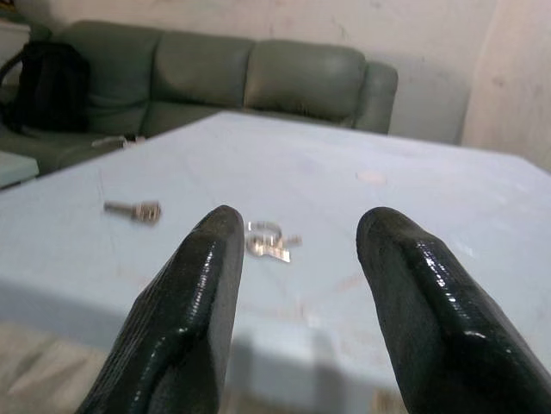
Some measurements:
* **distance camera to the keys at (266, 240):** 312 millimetres
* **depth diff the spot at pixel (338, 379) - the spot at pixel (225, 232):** 109 millimetres
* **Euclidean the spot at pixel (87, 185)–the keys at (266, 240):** 222 millimetres
